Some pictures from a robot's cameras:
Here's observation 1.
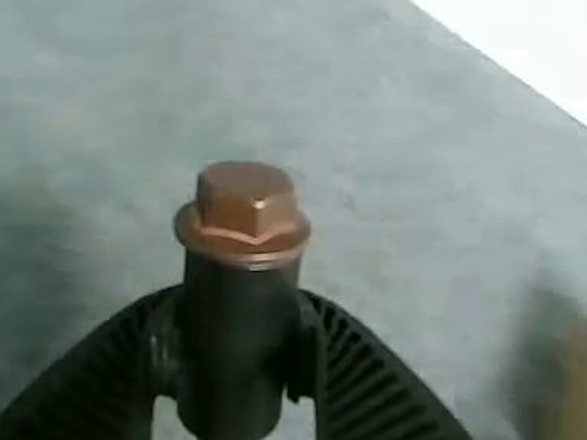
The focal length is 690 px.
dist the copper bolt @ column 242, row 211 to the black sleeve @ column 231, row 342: 0.8 inches
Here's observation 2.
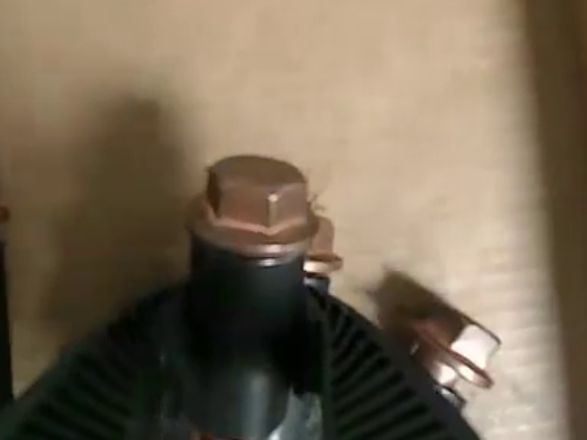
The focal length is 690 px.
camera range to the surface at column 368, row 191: 5.9 inches
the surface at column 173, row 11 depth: 5.6 inches
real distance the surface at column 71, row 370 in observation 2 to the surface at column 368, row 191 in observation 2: 2.9 inches
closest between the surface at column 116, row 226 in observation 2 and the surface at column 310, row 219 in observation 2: the surface at column 310, row 219 in observation 2
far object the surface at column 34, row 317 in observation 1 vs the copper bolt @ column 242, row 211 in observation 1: the surface at column 34, row 317 in observation 1
